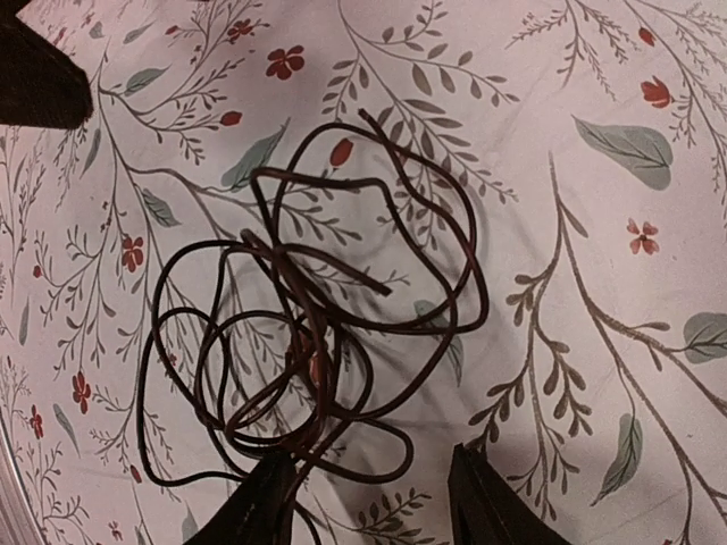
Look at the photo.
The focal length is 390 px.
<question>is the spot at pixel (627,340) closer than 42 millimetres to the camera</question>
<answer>no</answer>
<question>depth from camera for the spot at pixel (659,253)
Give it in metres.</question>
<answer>About 0.086 metres.</answer>
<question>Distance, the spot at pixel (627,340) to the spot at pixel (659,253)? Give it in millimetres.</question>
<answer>It comes to 26 millimetres.</answer>
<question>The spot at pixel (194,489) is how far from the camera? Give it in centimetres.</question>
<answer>11.7 centimetres from the camera.</answer>
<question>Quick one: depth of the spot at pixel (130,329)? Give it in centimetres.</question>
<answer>About 13.3 centimetres.</answer>
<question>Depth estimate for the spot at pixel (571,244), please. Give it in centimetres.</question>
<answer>Approximately 9.4 centimetres.</answer>
